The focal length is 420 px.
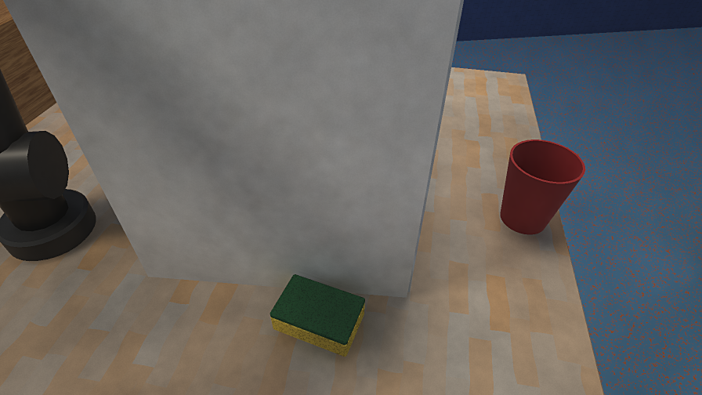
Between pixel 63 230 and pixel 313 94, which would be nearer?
pixel 313 94

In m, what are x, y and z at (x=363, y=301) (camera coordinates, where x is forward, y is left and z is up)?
(0.460, -0.014, -0.113)

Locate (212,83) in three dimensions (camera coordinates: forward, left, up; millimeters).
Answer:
(328, 108, 89)

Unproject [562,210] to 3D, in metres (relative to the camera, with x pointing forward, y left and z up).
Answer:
(1.623, -0.818, -0.050)

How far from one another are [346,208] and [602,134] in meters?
2.027

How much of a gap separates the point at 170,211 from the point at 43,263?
0.771 ft

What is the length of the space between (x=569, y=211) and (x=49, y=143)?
1.647 metres

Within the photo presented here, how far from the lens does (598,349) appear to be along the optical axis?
3.954 ft

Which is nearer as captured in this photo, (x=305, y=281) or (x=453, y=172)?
(x=305, y=281)

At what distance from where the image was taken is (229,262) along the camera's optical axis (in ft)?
1.589

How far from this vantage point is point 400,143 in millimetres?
350

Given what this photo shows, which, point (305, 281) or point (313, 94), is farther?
point (305, 281)

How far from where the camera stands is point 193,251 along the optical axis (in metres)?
0.475

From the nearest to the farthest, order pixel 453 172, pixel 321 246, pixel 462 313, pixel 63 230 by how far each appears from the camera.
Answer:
pixel 321 246 < pixel 462 313 < pixel 63 230 < pixel 453 172

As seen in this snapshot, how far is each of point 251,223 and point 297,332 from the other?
0.415ft

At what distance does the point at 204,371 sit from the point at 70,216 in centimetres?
28.3

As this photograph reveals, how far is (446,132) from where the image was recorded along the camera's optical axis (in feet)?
2.477

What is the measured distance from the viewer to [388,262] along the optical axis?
45.8cm

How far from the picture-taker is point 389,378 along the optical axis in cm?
42.9

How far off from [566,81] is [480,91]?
6.094 ft

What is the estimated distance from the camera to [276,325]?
1.500 feet

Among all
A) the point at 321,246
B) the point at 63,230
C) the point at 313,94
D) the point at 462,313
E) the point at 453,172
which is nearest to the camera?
the point at 313,94

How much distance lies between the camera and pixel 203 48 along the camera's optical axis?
1.014 feet
